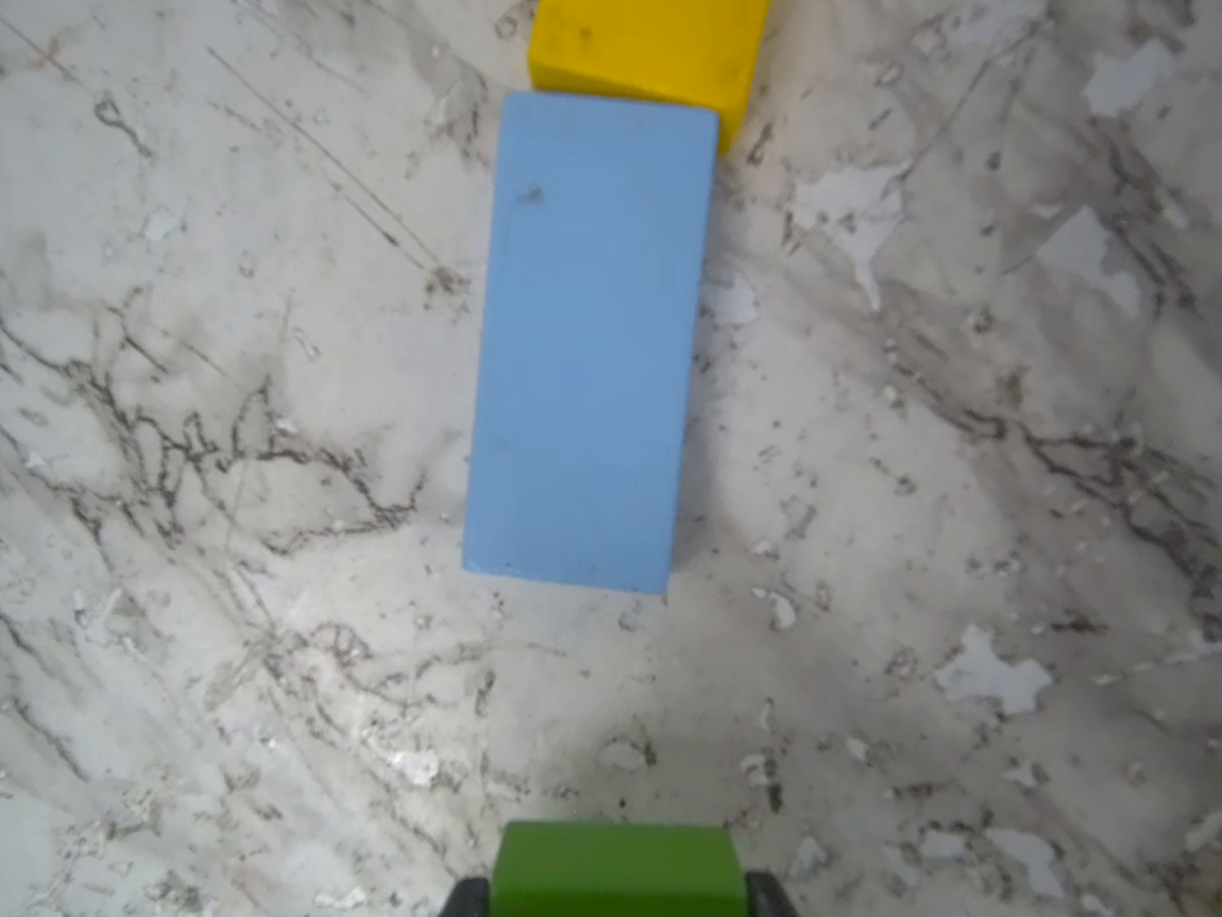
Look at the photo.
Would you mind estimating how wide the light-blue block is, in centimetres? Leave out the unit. 2.8
